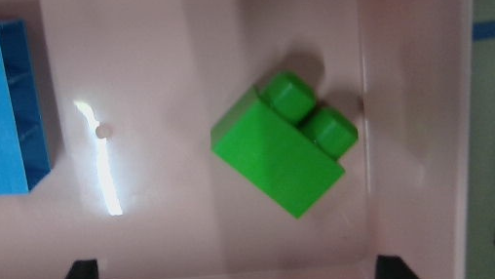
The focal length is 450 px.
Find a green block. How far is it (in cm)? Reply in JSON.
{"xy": [282, 158], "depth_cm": 23.5}
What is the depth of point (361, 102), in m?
0.256
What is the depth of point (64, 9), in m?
0.250
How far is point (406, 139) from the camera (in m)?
0.206
